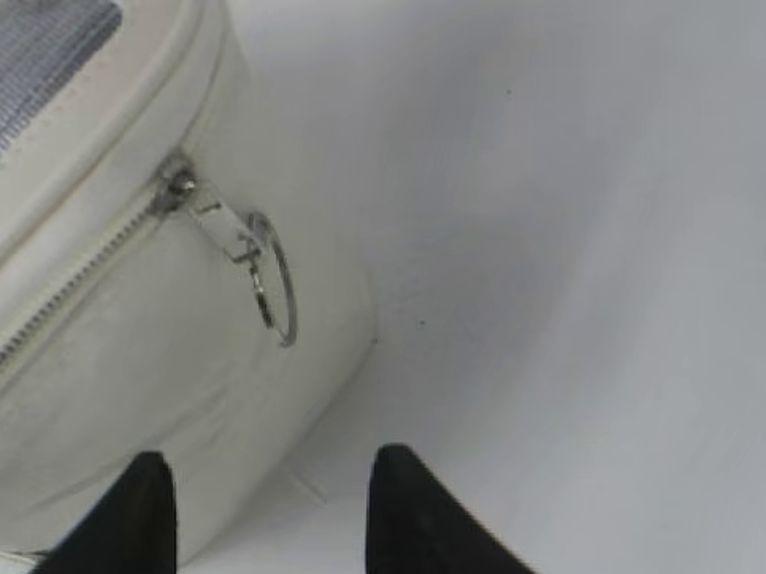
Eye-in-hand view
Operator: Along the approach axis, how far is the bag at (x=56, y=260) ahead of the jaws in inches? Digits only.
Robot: 1.2
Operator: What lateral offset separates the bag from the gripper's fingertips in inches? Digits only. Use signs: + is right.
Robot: -1.5
